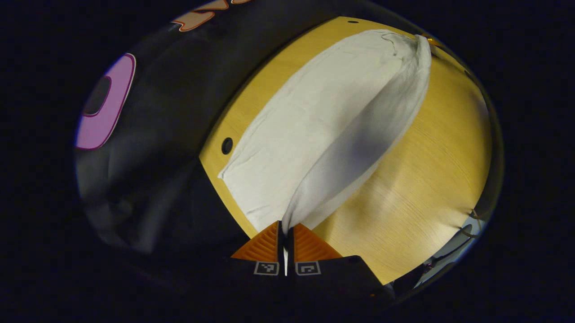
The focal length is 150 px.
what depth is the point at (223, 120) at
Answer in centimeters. The point at (223, 120) has a depth from the camera of 37.6 cm.
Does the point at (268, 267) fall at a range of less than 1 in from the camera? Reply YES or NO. NO
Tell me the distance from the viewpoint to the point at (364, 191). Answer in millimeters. The point at (364, 191) sits 201 mm from the camera.
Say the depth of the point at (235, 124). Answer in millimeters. The point at (235, 124) lies at roughly 349 mm from the camera.
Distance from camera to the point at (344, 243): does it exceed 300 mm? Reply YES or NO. NO
